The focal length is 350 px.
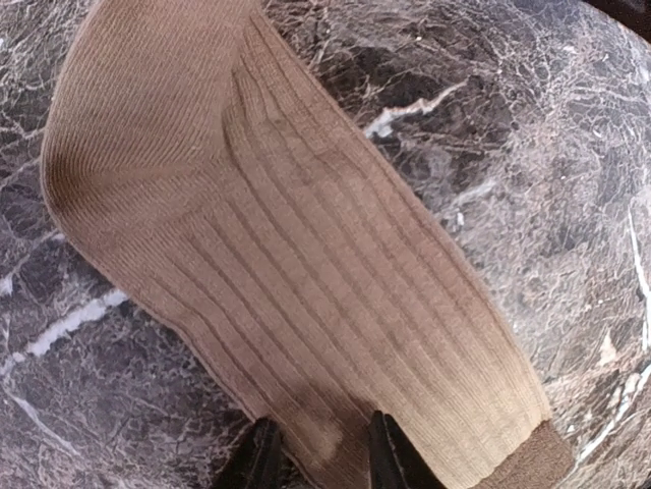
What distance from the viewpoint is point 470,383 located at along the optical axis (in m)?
0.10

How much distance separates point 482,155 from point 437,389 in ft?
0.25

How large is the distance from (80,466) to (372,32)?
0.18 meters

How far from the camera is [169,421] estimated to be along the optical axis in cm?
9.3

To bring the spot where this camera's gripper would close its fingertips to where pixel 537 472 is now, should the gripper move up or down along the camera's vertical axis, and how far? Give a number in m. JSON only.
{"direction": "down", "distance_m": 0.034}

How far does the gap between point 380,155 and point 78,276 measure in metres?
0.10

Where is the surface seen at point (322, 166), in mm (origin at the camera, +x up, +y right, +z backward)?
(22, 2, -95)

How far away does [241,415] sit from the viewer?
0.10 meters

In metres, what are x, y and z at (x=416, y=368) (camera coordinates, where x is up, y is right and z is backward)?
(-0.036, 0.029, -0.096)

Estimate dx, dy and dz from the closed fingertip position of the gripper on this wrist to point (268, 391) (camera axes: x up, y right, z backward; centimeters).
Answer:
(1.0, -1.6, -0.3)

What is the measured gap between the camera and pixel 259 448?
71 mm

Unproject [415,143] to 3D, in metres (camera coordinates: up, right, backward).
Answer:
(0.031, 0.030, -0.101)

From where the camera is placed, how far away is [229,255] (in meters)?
0.09

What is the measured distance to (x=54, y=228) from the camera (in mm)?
90

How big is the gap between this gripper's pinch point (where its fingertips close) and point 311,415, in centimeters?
0.6

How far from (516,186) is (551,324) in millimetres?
52

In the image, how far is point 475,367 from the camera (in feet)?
0.32

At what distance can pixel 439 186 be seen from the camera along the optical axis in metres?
0.10

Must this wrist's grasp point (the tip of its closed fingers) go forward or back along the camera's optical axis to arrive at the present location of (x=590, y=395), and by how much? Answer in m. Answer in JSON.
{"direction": "forward", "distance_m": 0.017}

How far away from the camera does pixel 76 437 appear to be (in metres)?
0.09

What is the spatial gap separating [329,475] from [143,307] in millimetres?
76

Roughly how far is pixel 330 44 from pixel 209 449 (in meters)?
0.13
